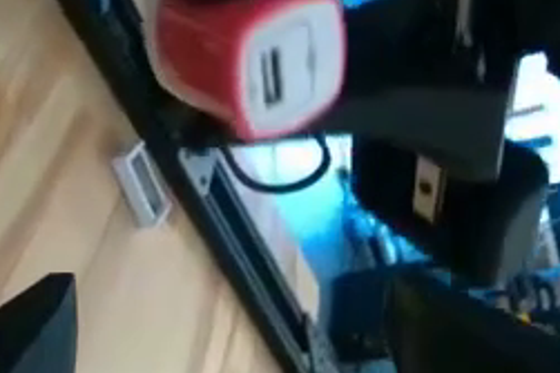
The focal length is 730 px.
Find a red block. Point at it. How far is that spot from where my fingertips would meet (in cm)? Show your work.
Where the fingertips would meet: pixel (250, 310), depth ≈ 10.9 cm
Red block: pixel (248, 59), depth ≈ 13.9 cm
Ahead = object depth − fingertip depth = 13.9 − 10.9 = 3.0 cm
Right of the fingertips ≈ 0.3 cm
Down from the fingertips ≈ -4.3 cm
Total distance = √(ahead² + right² + down²) = √(3.0² + 0.3² + (-4.3)²) = 5.3 cm
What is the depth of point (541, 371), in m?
0.072
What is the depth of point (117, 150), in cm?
57.0
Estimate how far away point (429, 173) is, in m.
0.214
